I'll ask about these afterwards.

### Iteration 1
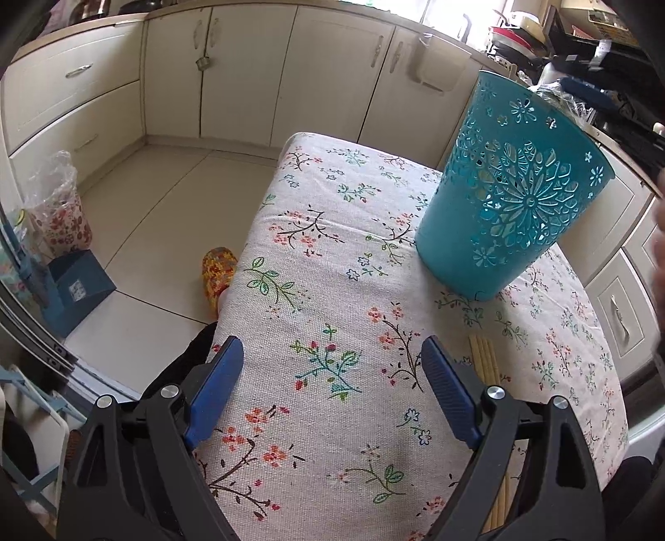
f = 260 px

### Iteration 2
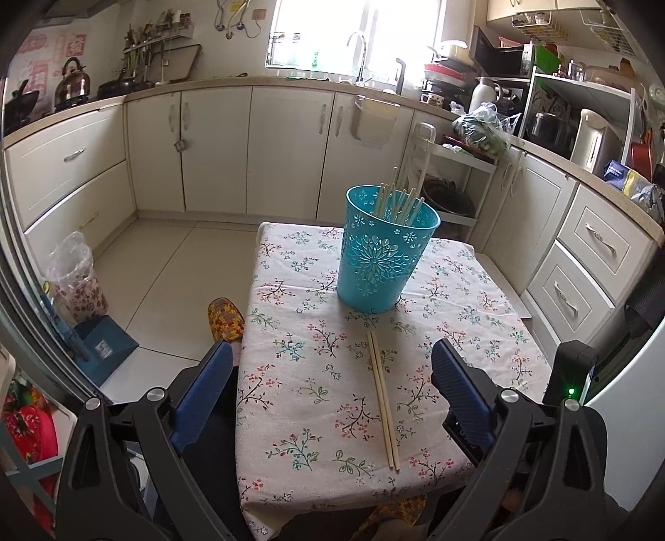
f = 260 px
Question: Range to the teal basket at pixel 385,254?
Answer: 12.2 inches

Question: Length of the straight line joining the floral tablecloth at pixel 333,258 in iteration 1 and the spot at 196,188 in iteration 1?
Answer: 36.0 inches

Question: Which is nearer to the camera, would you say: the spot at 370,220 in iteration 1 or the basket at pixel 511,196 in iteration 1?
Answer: the basket at pixel 511,196 in iteration 1

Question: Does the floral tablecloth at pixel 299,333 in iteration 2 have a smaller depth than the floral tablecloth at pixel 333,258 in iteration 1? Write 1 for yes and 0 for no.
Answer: 0

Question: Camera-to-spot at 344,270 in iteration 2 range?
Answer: 14.6 inches

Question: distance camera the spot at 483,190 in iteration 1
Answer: 5.5 inches

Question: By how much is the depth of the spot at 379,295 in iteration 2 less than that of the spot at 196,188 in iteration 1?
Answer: 19.9 inches

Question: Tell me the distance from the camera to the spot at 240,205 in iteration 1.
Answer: 33.7 inches

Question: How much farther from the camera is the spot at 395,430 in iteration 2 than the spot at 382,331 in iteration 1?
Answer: 3.4 inches

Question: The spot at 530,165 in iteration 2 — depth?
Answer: 27.5 inches

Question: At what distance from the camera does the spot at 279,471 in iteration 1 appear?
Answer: 3.4 inches

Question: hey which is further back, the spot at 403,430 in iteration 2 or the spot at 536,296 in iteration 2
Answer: the spot at 536,296 in iteration 2

